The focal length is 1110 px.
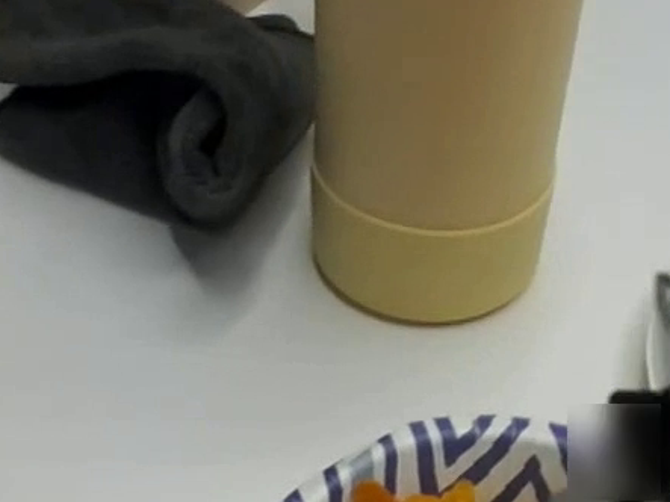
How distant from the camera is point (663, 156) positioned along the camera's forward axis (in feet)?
1.702

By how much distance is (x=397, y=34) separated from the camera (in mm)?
348

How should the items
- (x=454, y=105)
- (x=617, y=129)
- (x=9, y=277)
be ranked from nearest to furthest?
(x=454, y=105) < (x=9, y=277) < (x=617, y=129)

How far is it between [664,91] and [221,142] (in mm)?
267

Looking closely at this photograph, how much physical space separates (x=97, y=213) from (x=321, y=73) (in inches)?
5.31

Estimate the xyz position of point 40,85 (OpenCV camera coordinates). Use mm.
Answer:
(-118, -66, 476)

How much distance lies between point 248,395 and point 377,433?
0.049m

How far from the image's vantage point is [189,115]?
0.405 meters

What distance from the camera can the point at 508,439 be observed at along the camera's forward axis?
337mm

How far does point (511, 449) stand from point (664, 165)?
0.743ft

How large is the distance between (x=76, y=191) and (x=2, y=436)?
13.4 cm

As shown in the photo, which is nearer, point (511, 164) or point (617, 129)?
point (511, 164)

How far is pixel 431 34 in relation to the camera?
343 millimetres

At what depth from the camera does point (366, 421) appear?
390 millimetres

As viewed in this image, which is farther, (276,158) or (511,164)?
(276,158)

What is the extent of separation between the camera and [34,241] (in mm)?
461

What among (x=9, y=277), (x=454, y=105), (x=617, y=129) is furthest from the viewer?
(x=617, y=129)

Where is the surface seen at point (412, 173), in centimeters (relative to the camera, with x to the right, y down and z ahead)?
(2.7, -2.6, 37.9)

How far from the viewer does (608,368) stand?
41.1 cm

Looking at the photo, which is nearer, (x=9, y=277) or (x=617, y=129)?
(x=9, y=277)

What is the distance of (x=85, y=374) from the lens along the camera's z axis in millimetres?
408

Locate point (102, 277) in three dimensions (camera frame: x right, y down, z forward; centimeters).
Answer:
(-9.0, 1.1, 44.6)

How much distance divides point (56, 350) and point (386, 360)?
12.0 cm
